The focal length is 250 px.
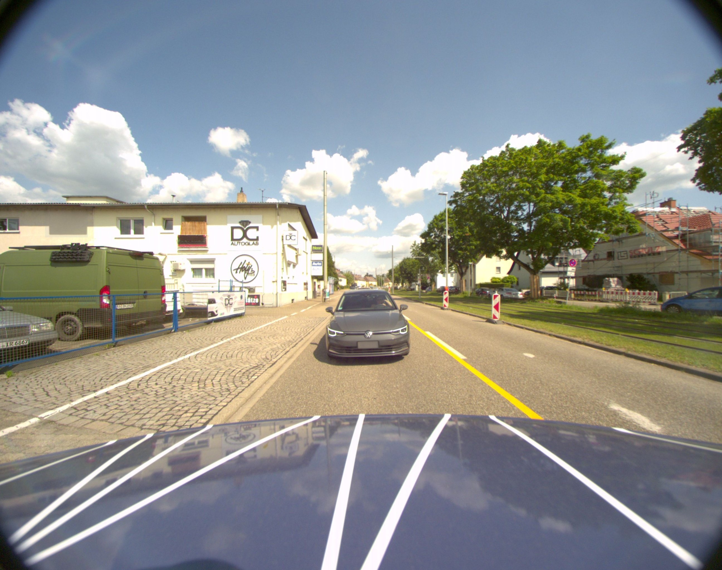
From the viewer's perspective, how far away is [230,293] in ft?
40.5

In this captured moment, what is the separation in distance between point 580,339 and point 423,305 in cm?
1427

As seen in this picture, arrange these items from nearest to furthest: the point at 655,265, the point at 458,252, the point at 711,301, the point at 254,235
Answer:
the point at 711,301 < the point at 254,235 < the point at 655,265 < the point at 458,252

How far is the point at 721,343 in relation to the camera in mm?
7263

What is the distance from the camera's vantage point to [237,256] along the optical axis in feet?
58.6

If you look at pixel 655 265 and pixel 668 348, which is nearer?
pixel 668 348

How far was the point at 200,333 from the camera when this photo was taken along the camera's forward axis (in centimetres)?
866

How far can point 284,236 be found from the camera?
59.1 ft

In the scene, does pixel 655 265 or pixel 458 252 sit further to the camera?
pixel 458 252

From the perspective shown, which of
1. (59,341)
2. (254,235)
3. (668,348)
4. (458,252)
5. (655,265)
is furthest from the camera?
(458,252)

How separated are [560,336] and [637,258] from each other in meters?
29.0

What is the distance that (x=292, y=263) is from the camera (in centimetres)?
2066

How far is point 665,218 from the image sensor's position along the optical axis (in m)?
26.7

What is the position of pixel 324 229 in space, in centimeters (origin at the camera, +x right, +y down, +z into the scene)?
(-351, -540, 2355)

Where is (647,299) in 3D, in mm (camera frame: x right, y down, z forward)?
(23150, 959, 20565)

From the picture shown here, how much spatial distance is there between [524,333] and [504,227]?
53.9 feet

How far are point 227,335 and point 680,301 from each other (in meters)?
20.3

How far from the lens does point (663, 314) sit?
11.6 metres

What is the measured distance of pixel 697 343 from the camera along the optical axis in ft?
23.4

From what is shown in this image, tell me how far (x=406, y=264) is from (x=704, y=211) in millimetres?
51967

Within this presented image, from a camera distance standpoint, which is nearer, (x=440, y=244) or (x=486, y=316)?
(x=486, y=316)

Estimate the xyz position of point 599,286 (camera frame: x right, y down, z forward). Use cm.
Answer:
(2693, -11, 2879)

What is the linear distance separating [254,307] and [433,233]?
33099mm
